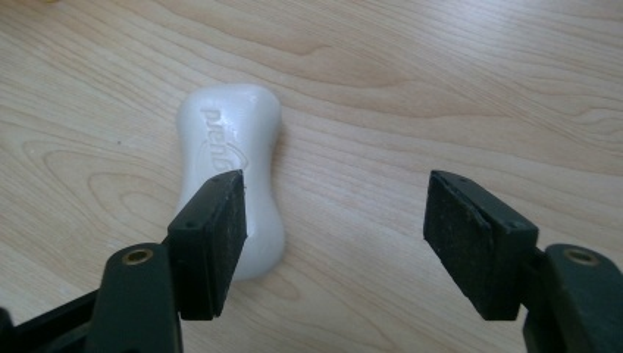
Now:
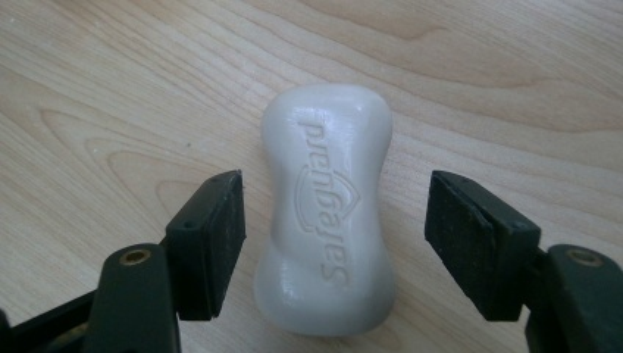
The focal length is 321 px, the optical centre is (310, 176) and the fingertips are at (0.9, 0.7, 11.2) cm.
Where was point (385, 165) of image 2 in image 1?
[283, 149]
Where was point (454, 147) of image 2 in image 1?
[338, 133]
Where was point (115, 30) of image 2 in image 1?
[57, 53]
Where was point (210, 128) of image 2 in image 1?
[138, 128]
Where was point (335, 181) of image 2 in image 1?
[227, 151]
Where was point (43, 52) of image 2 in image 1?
out of view
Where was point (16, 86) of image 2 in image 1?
out of view
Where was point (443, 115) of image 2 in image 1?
[329, 109]
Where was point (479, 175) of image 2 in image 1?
[359, 153]
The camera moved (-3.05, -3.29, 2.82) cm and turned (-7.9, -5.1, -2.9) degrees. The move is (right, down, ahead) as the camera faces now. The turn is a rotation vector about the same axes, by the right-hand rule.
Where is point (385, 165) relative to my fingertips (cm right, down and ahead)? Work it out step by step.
Match in image 1: (283, 149)
Lens distortion: small
Corrected for the turn = (283, 149) rotated by (7.9, 5.1, 2.9) degrees = (314, 103)
Shift in x = 314 - 385 = -71 px
Pixels from centre = 314 - 310 = 4 px
Depth = (focal length × move right - pixels from centre × move ahead) / shift = (321 × (-3.05) - 4 × 2.82) / (-71) = (-979.05 - 11.28) / (-71) = -990.33 / (-71) = 13.9 cm
Right of the camera = (x - centre x) × depth / focal length = (385 - 310) × 13.9 / 321 = 3.2 cm
Down from the camera = (y - centre y) × depth / focal length = (165 - 176) × 13.9 / 321 = -0.5 cm
From the fingertips = (right, down, depth) - fingertips = (3.2, -0.5, 13.9) - (0.9, 0.7, 11.2) = (2.3, -1.2, 2.7) cm
If I closed now, would that point be between the fingertips? no
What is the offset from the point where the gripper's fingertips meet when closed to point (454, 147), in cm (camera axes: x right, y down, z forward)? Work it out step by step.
Match in image 1: (338, 133)
Lens distortion: small
Corrected for the turn = (338, 133) rotated by (7.9, 5.1, 2.9) degrees = (372, 88)
Shift in x = 372 - 454 = -82 px
Pixels from centre = 372 - 310 = 62 px
Depth = (focal length × move right - pixels from centre × move ahead) / shift = (321 × (-3.05) - 62 × 2.82) / (-82) = (-979.05 - 174.84) / (-82) = -1153.89 / (-82) = 14.1 cm
Right of the camera = (x - centre x) × depth / focal length = (454 - 310) × 14.1 / 321 = 6.3 cm
Down from the camera = (y - centre y) × depth / focal length = (147 - 176) × 14.1 / 321 = -1.3 cm
From the fingertips = (right, down, depth) - fingertips = (6.3, -1.3, 14.1) - (0.9, 0.7, 11.2) = (5.4, -2.0, 2.9) cm
If I closed now, would that point be between the fingertips? no
